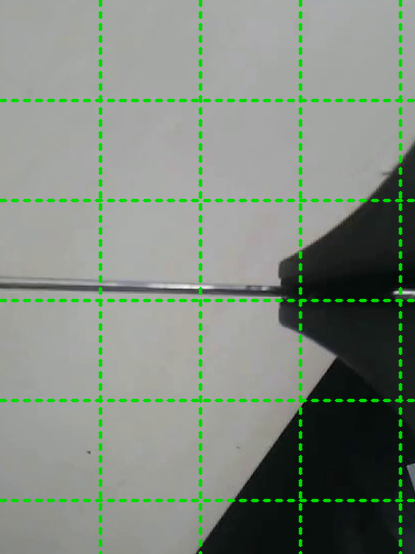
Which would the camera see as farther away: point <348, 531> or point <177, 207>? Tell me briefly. Point <348, 531>, by depth.
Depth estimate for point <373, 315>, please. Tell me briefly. Roughly 7.9 cm.
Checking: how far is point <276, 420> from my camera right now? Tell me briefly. 28.9 cm or so.
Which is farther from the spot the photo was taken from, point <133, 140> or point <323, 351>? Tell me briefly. My answer is point <323, 351>.
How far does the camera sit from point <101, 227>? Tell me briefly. Estimated at 24.9 cm.
